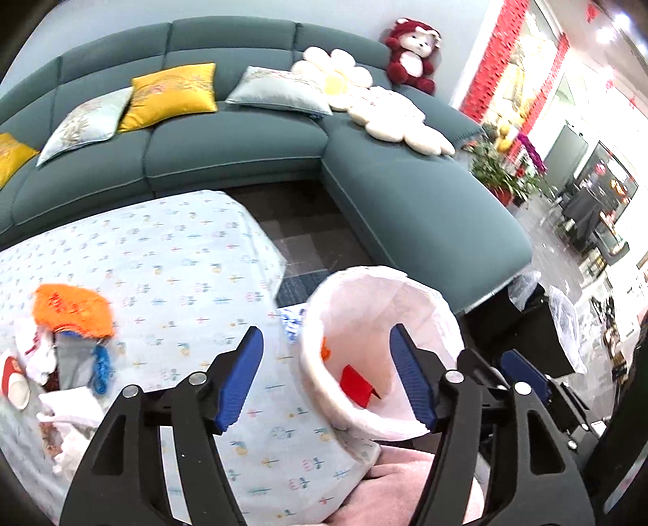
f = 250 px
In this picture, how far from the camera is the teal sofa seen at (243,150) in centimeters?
78.6 centimeters.
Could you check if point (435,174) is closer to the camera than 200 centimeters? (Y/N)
Y.
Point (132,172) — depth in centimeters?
62.0 centimeters.
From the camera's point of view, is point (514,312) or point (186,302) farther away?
Point (514,312).
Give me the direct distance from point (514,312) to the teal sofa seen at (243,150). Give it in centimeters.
115.9 centimeters.
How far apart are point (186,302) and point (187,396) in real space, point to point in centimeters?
28.1 centimeters.
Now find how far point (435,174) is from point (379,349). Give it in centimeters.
67.8 centimeters.
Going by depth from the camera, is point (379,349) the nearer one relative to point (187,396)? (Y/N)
N.
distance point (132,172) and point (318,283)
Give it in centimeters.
80.4 centimeters.
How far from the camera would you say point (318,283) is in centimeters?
93.3 centimeters.
